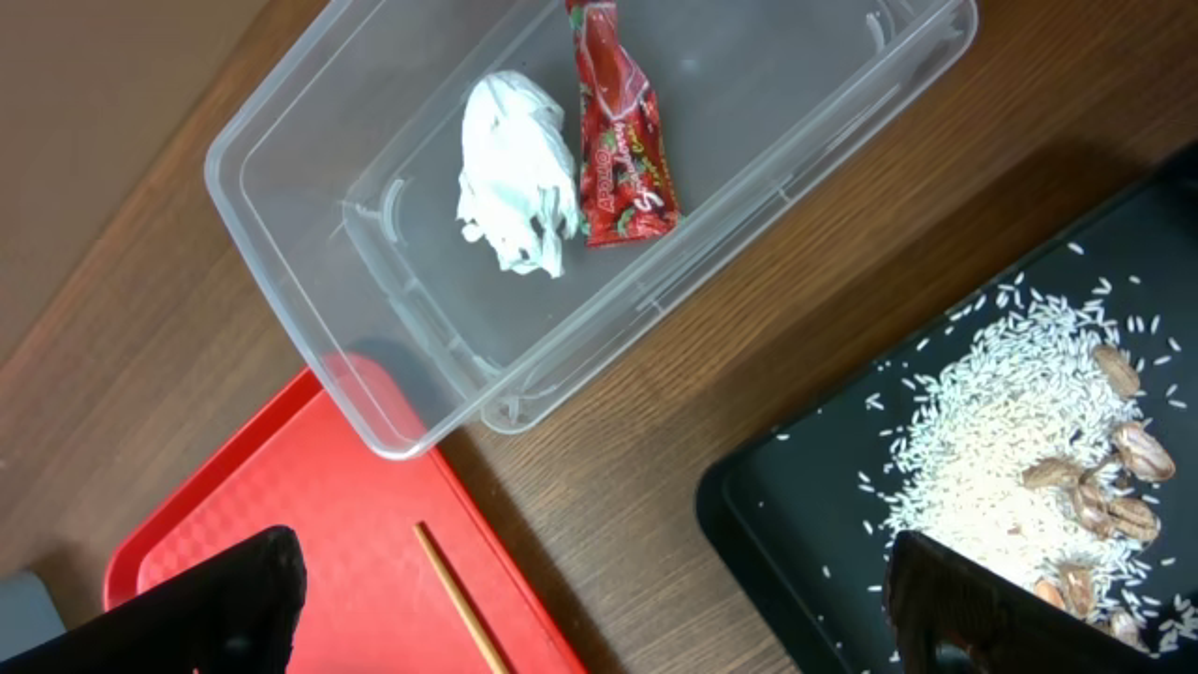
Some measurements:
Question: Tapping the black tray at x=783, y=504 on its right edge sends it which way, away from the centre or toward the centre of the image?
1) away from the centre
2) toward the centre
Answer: 2

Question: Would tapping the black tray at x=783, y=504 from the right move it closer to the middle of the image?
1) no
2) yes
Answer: 2

